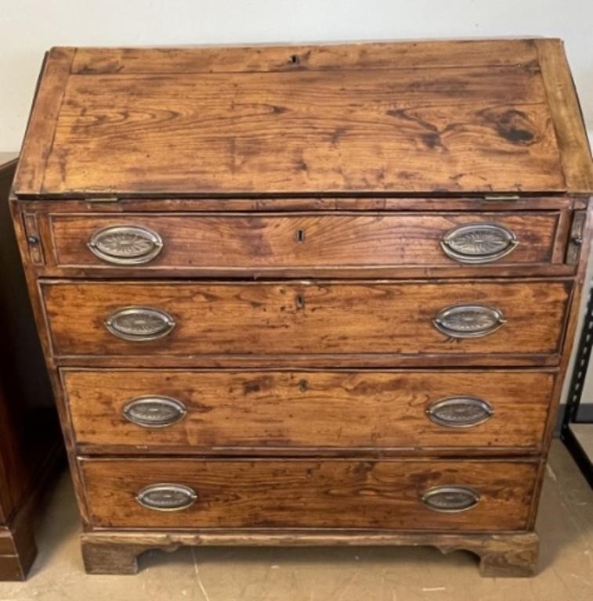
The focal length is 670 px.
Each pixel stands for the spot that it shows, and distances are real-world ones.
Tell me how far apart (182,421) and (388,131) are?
2.47ft

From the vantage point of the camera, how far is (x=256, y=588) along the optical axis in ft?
5.38

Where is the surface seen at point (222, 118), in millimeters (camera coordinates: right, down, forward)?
(-151, -368, 1358)

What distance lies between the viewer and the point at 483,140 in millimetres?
1305

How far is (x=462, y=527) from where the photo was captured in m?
1.59

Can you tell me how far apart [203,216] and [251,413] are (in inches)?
18.0

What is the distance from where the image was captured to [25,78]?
175cm

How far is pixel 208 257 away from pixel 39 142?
41 cm

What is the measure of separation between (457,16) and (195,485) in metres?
1.31

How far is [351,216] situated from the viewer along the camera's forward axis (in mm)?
1262

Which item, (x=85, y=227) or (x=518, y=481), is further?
(x=518, y=481)

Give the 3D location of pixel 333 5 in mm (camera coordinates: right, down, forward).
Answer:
(92, -736, 1675)

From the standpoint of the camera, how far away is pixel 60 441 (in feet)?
6.62

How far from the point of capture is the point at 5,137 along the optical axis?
1815 mm

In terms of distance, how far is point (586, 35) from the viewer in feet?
5.56

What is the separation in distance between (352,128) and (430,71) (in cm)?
23

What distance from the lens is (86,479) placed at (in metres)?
1.55

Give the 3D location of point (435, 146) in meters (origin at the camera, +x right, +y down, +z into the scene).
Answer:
(0.27, -0.30, 1.30)

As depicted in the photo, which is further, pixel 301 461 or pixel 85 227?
pixel 301 461

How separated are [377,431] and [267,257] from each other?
1.55 feet
